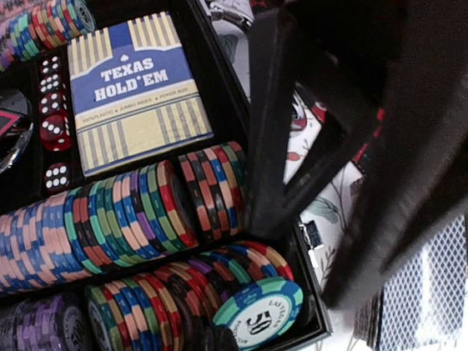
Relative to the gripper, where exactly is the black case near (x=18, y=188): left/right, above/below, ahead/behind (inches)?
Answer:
Left: 4.4 inches / up: 1.3 inches / forward: 2.4 inches
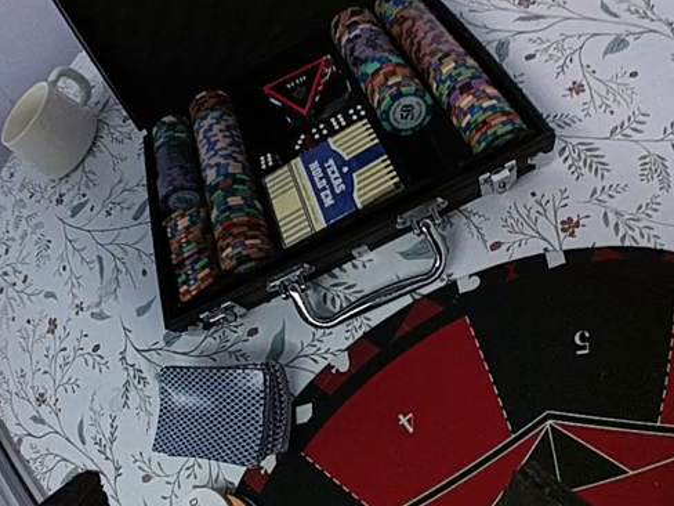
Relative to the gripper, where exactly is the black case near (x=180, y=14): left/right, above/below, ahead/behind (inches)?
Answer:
Left: 4.3 inches / up: 5.0 inches / forward: 14.9 inches
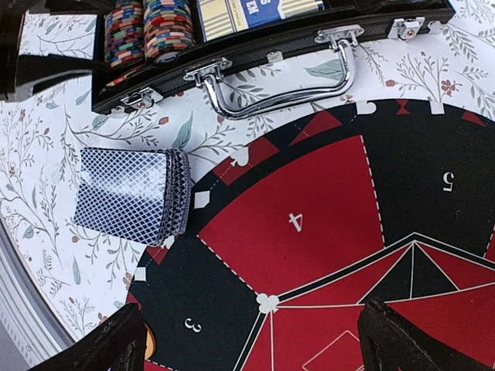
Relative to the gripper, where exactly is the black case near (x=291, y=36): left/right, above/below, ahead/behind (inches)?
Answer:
Right: 1.1 inches / up: 4.3 inches / forward: 4.6 inches
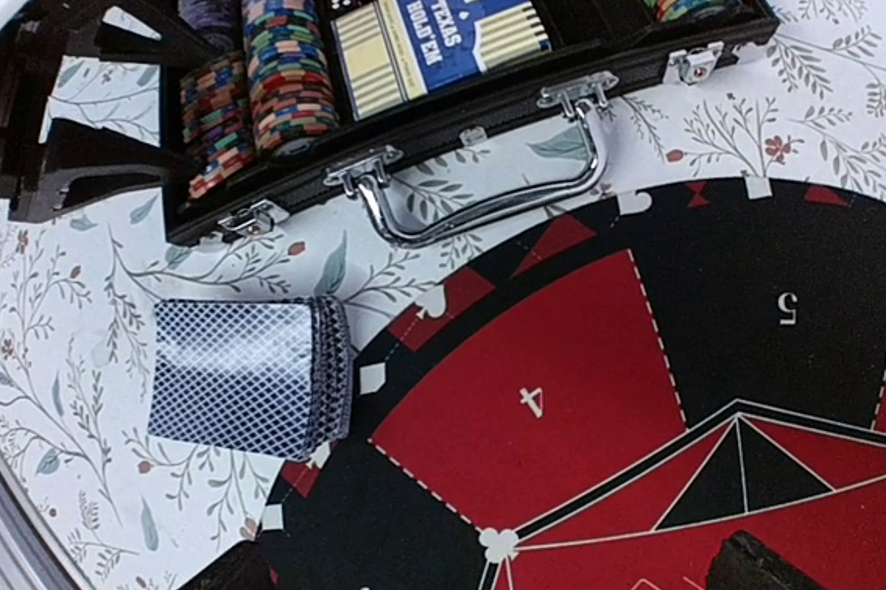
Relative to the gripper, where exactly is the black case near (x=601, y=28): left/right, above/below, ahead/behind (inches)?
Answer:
Right: 2.2 inches / up: 4.3 inches / forward: 7.8 inches
